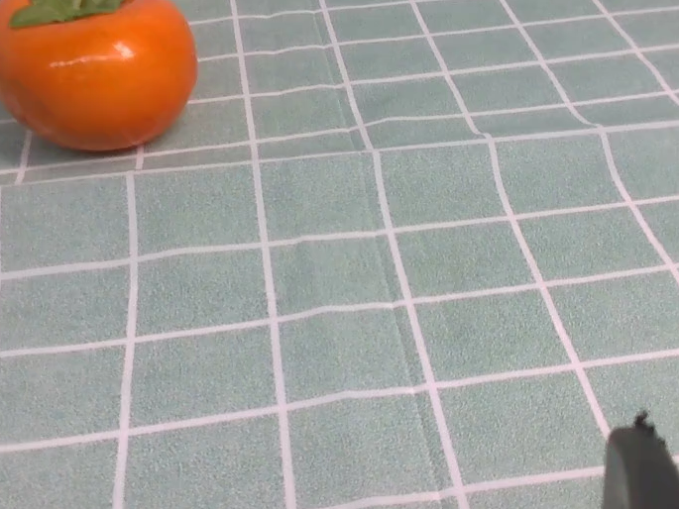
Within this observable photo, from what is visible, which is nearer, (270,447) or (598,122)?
(270,447)

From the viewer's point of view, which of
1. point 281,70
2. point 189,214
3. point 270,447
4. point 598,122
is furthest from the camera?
point 281,70

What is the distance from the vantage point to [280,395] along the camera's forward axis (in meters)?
0.278

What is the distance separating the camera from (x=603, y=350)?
0.283 metres

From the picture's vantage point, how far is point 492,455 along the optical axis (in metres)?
0.255

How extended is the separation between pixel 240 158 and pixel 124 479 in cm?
16.1

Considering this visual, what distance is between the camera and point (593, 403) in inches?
10.49

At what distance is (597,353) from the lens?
282 mm

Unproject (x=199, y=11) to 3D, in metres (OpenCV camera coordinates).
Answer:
(-0.074, -0.130, 0.488)

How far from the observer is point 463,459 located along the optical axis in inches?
10.04

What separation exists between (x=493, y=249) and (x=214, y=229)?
0.104 m

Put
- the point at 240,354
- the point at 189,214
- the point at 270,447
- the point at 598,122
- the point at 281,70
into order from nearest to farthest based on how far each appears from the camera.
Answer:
the point at 270,447
the point at 240,354
the point at 189,214
the point at 598,122
the point at 281,70

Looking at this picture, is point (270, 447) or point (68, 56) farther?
point (68, 56)

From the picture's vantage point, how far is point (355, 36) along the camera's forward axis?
458 mm

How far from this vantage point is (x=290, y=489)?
252 mm

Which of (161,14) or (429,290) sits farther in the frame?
(161,14)

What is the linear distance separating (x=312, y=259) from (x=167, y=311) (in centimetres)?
5.4

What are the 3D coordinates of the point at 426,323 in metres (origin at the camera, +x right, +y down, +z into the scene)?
(0.029, 0.023, 0.298)

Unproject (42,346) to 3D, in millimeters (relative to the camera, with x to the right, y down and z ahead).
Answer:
(-97, 30, 301)

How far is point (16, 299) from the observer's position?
318mm

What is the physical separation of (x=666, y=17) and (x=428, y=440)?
0.295m

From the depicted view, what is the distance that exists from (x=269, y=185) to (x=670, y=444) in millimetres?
178

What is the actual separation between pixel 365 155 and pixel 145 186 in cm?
8.7
